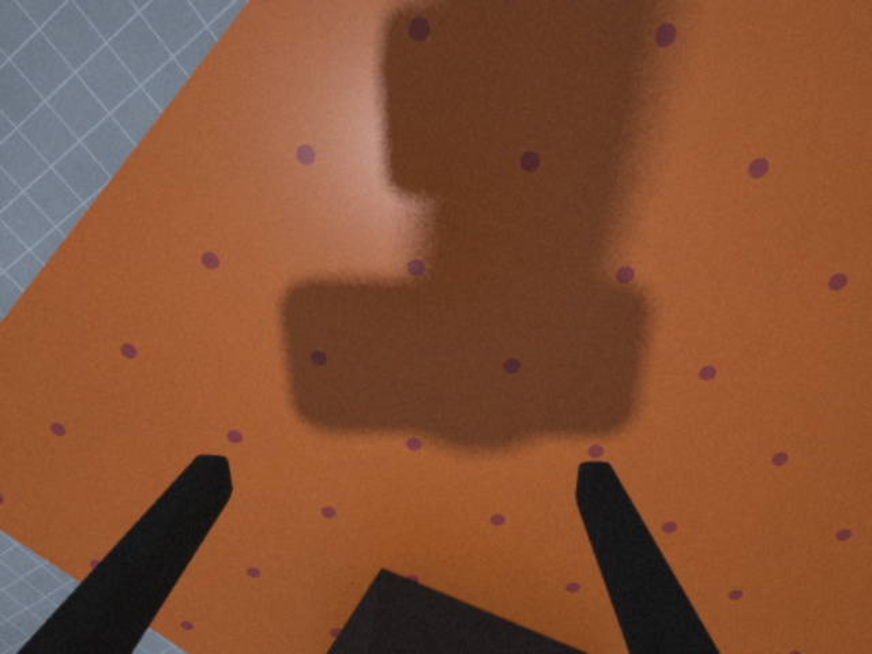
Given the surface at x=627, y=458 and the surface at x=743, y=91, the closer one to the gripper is the surface at x=627, y=458.
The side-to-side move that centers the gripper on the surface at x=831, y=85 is 12 cm right.
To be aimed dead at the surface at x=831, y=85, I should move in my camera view up.
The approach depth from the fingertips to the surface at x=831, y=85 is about 7 cm.
